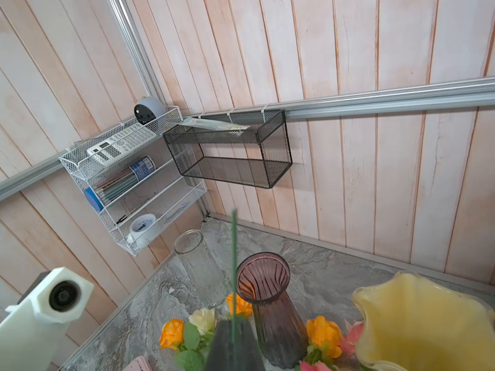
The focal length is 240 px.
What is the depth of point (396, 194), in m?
0.535
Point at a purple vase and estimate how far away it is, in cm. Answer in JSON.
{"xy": [268, 310], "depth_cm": 41.4}
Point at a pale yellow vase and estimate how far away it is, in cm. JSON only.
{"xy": [425, 337], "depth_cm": 31.0}
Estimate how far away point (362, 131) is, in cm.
51.1
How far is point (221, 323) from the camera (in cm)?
8.6
